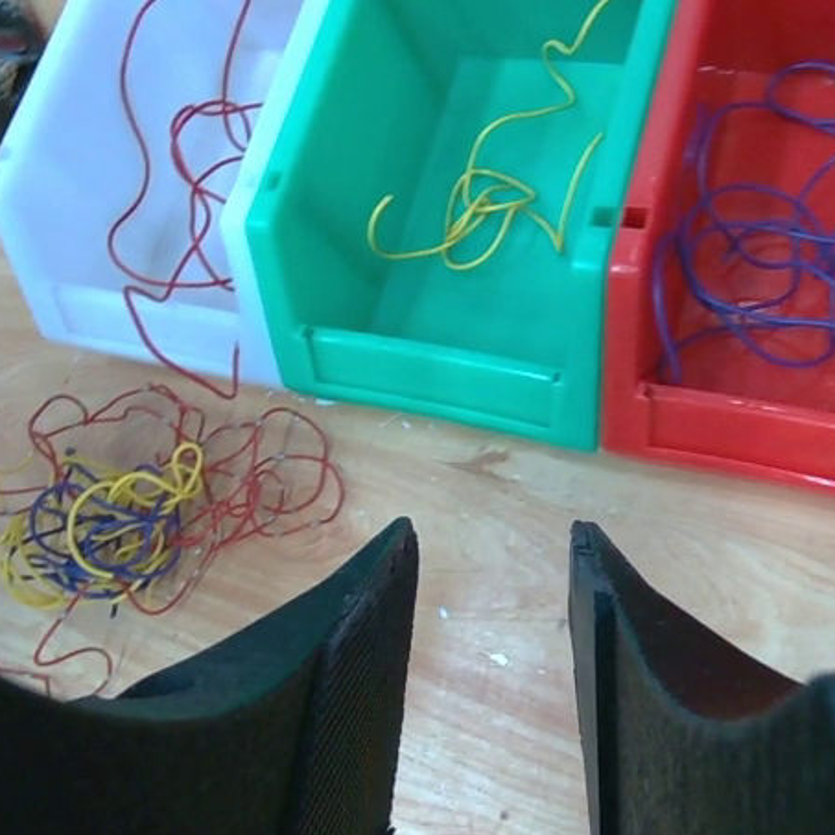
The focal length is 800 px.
Query: Robot, is the red bin near 830,428 under 6 cm from your finger tips? True or false?
Result: false
